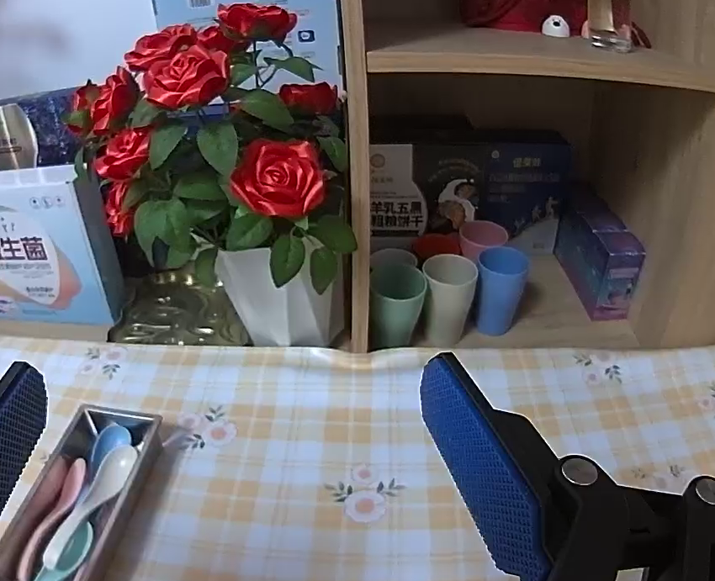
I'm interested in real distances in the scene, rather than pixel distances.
[INFO] the spot at (395, 257) → the spot at (212, 102) length: 348 mm
[INFO] depth at the spot at (522, 324): 729 mm
[INFO] shallower of the spot at (66, 187) and the spot at (410, 530): the spot at (410, 530)
[INFO] d(the spot at (64, 66), the spot at (205, 462)): 734 mm
[INFO] lens-to-spot at (395, 257) distance: 685 mm
[INFO] depth margin the spot at (64, 66) over the spot at (205, 462): 263 mm
